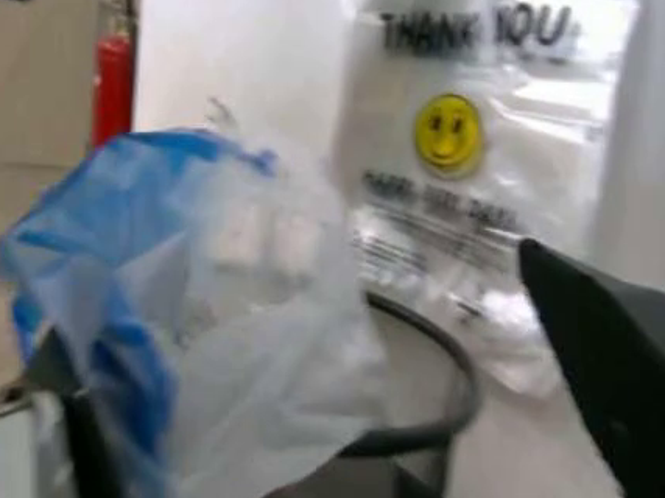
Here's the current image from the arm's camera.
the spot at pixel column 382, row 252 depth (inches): 25
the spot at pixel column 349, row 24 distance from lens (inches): 23
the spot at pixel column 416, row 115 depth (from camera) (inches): 24
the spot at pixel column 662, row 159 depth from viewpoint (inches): 18
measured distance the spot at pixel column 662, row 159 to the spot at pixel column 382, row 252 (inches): 11
